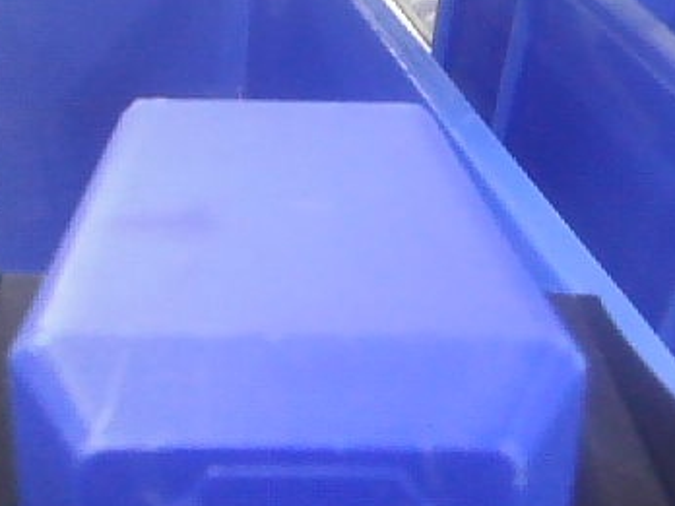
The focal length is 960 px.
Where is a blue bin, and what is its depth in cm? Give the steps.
Pixel: (291, 355)
Opposite edges: (14, 376), (580, 376)
Apparent size = 580 - 14 = 566 px
Physical size ≈ 4.2 cm
Depth = focal length * physical size / apparent size = 960 * 4.2 / 566 = 7.1 cm
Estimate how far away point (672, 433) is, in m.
0.089
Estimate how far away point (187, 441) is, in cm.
6.6
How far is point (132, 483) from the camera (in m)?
0.067
